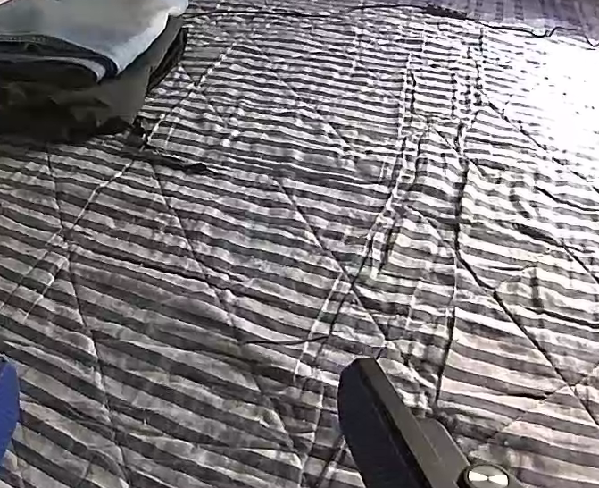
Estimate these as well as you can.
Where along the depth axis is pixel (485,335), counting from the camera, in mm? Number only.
389
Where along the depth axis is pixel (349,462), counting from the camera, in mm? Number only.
320
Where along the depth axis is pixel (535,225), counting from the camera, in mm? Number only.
474
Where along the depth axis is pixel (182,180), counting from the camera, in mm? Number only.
512
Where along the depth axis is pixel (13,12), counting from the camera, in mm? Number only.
597
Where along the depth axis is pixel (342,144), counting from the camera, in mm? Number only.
559
